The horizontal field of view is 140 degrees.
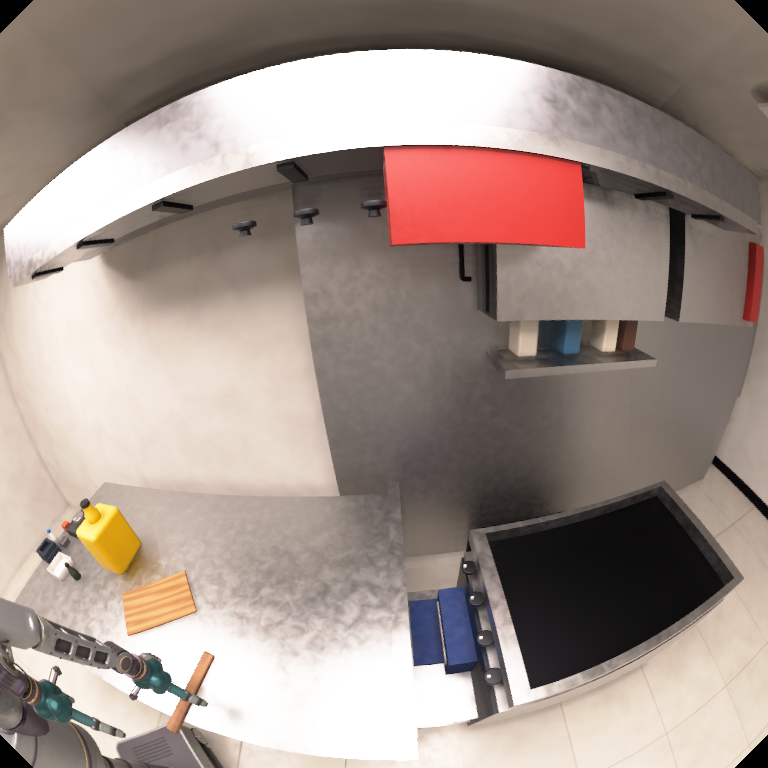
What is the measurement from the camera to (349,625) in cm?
93.4

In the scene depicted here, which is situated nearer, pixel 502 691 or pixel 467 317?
pixel 502 691

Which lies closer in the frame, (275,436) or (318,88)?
(318,88)

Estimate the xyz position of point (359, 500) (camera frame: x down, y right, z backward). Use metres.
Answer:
(0.621, -0.131, -1.590)

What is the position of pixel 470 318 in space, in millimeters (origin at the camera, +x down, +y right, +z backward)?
(-309, 408, -1420)

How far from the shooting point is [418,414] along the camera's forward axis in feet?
5.327

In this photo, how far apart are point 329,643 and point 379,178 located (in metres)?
1.874

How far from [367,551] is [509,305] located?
3.972ft

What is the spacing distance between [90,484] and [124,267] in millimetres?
2476

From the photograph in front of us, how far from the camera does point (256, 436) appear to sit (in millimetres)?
1885

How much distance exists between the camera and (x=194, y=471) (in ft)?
6.630

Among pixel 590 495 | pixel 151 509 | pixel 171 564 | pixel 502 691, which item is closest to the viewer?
pixel 502 691

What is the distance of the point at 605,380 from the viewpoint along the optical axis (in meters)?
1.560

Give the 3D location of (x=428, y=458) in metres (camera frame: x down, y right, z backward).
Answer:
(0.425, 0.254, -1.742)

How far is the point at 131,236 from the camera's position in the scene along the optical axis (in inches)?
47.35

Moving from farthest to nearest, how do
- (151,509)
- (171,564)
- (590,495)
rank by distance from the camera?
(590,495), (151,509), (171,564)

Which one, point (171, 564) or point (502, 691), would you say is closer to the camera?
point (502, 691)

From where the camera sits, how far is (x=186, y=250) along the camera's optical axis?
4.601 feet

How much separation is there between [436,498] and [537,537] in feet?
2.581

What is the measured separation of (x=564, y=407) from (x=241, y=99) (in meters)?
2.045

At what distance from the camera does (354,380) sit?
154.1 cm

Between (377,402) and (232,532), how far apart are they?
1.040 m

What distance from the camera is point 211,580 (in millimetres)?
1087
